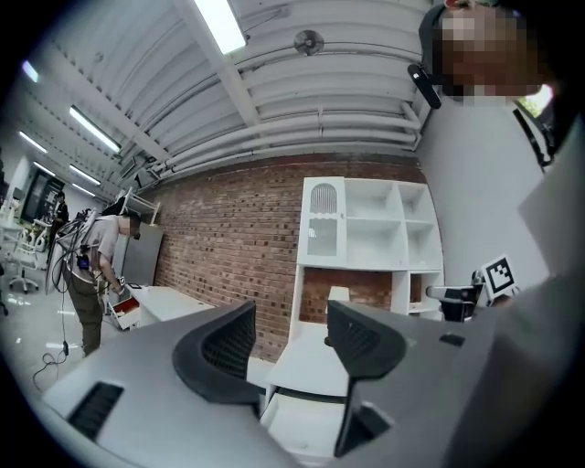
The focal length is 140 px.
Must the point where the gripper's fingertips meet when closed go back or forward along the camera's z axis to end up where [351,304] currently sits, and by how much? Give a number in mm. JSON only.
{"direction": "back", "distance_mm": 30}

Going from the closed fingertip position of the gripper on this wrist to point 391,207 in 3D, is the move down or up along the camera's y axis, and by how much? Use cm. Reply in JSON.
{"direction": "up", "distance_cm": 25.0}

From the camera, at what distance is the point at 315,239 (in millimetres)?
870

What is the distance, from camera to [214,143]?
1369 millimetres

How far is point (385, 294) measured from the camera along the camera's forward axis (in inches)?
36.68

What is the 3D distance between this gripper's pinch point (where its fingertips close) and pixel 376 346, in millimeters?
71

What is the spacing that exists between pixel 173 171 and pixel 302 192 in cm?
228.1

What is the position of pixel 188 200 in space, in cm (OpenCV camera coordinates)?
(-156.9, -49.6, 179.9)

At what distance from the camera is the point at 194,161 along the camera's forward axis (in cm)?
164.6

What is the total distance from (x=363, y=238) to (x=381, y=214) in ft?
0.913

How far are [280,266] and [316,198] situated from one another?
2.154 feet

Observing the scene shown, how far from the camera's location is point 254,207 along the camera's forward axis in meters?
1.449

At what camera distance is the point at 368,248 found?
3.319ft

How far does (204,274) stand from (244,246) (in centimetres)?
60.4

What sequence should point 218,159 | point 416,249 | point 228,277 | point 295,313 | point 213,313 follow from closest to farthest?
point 213,313 < point 295,313 < point 416,249 < point 228,277 < point 218,159

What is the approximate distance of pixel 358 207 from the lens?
111.7cm

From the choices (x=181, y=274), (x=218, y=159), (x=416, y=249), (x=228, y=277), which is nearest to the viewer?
(x=416, y=249)

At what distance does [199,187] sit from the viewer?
5.955 feet

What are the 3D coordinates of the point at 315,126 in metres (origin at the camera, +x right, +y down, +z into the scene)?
(0.261, -1.143, 1.252)

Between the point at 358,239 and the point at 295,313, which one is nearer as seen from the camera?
the point at 295,313

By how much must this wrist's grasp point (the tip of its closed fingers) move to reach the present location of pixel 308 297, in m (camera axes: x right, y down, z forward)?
(0.133, 0.479, 0.958)

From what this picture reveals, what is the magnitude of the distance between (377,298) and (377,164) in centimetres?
136.5

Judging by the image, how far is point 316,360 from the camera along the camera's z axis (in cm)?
55.7

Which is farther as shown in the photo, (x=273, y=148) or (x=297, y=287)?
(x=273, y=148)

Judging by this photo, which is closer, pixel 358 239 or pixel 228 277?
pixel 358 239

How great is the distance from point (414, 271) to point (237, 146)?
2065mm

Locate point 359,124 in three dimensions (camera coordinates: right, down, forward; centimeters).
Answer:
(73.6, -117.1, 117.3)
